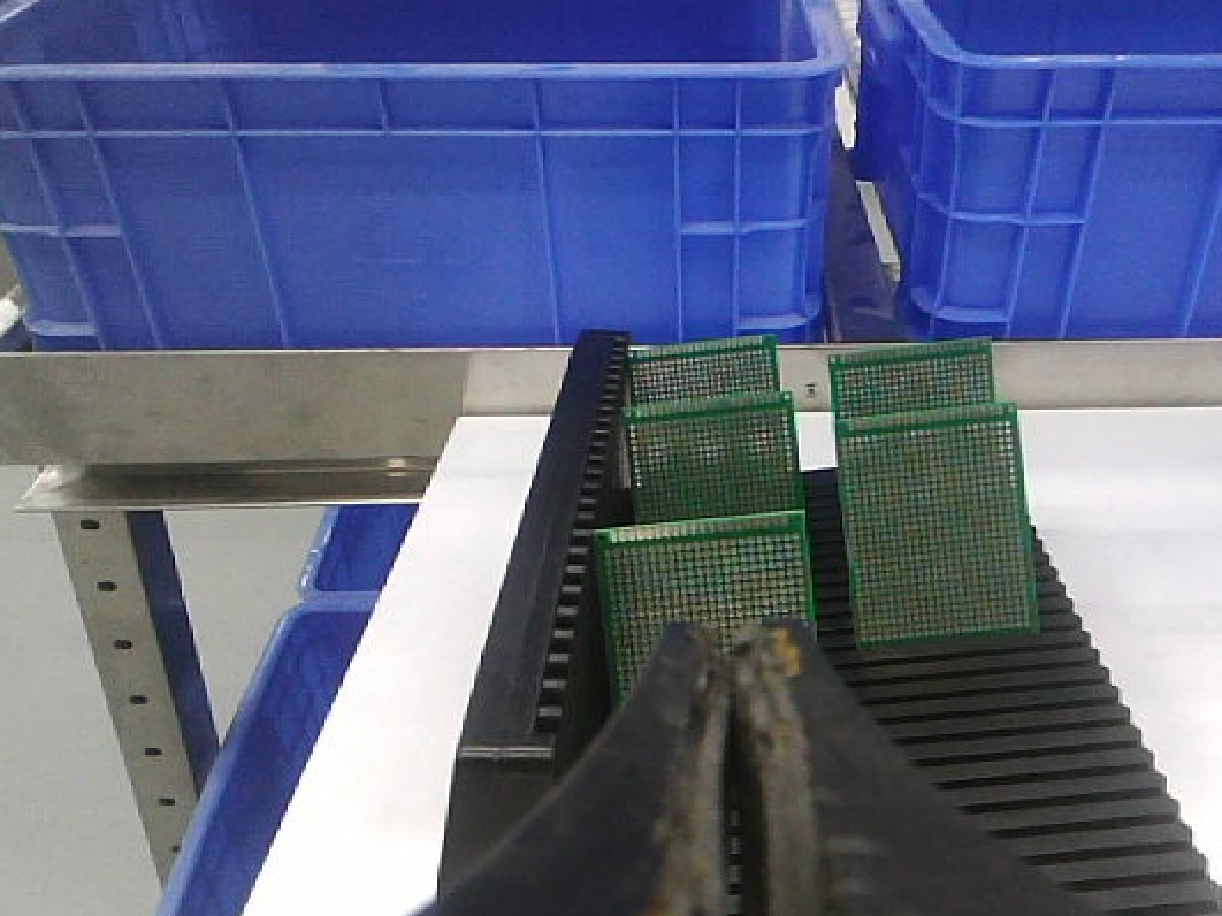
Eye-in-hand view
Am I right that the green perforated board seen at 937,525 is wider than 1 inch? Reply YES or NO. YES.
The green perforated board seen at 937,525 — depth? (in inches) 14.6 inches.
